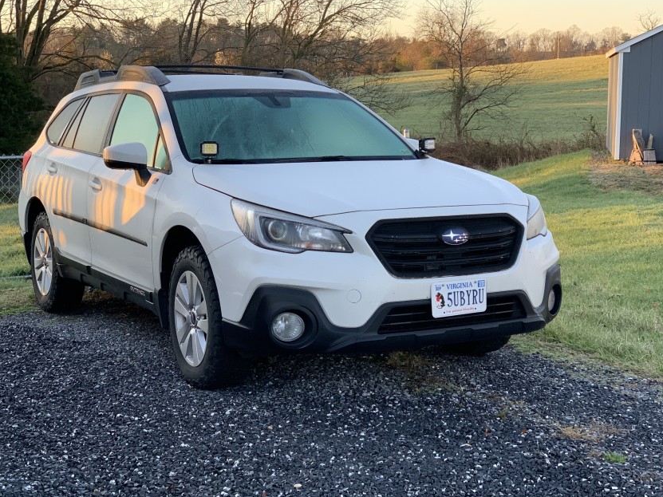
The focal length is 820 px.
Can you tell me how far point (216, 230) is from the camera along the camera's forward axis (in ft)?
14.1

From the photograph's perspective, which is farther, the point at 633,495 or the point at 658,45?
the point at 658,45

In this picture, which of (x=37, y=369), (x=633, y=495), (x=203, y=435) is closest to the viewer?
(x=633, y=495)

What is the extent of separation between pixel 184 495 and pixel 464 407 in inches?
66.0

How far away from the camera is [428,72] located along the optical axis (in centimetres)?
7089

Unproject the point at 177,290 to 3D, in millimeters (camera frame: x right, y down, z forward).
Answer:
(-889, 244, 4723)

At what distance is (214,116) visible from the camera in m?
5.27

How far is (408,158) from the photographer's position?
5.47 metres

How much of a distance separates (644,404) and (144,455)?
2.72 meters

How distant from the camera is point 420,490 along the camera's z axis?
135 inches

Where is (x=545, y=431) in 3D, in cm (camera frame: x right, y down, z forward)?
(107, 92, 409)

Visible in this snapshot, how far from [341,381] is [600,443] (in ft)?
4.96

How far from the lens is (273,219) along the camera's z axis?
4135 millimetres

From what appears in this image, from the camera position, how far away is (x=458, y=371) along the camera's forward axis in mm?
5052

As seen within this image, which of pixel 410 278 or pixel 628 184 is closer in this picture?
pixel 410 278

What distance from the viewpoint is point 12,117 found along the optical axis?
74.3ft

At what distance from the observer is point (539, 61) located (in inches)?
3052

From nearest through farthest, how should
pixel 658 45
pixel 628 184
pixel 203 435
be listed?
pixel 203 435, pixel 628 184, pixel 658 45

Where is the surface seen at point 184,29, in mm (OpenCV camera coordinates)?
(-4571, -6831, 25489)

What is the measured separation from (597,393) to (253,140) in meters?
2.58

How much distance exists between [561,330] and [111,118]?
363 cm

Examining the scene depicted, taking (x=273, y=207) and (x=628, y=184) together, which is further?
(x=628, y=184)

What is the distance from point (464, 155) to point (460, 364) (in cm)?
2353
